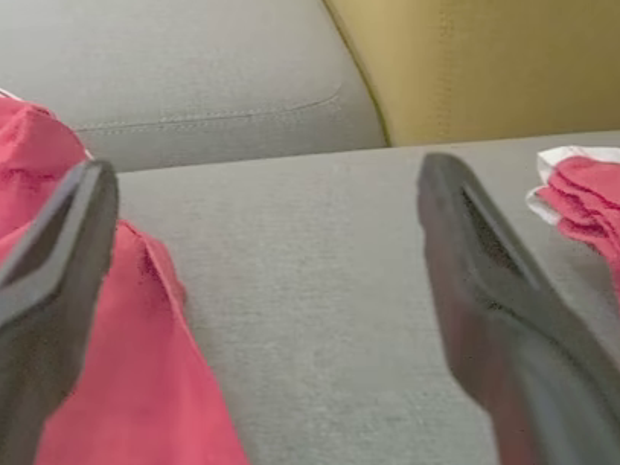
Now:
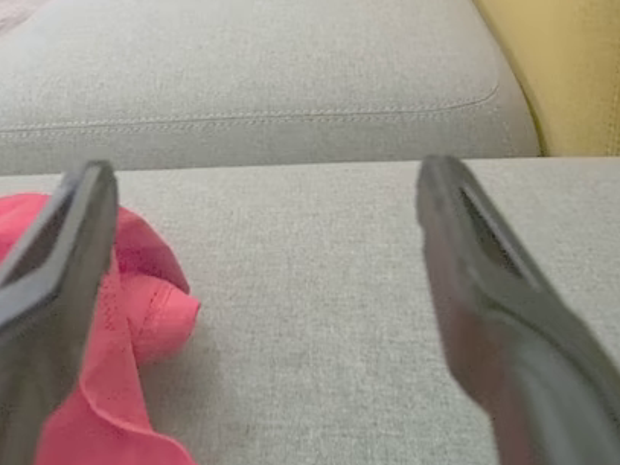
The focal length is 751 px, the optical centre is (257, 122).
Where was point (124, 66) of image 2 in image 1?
out of view
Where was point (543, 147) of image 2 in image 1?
[386, 138]
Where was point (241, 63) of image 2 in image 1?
[92, 75]
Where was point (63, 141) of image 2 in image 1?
out of view
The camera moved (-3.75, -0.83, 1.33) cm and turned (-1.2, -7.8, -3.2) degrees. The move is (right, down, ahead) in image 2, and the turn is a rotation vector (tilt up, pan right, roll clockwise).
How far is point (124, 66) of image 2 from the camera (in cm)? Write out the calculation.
Match in image 1: out of view, so can't triangulate
Depth by eye: about 68.8 cm
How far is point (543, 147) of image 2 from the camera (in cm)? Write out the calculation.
Match in image 1: (386, 138)
Lens distortion: small
Without the rotation = (386, 138) rotated by (1.2, 7.8, 3.2) degrees = (494, 133)
Disparity in x = 494 - 543 = -49 px
Pixels from centre = 494 - 257 = 237 px
Depth = (focal length * move right - pixels from centre * move ahead) / disparity = (751 * (-3.75) - 237 * 1.33) / (-49) = (-2816.25 - 315.21) / (-49) = -3131.46 / (-49) = 63.9 cm
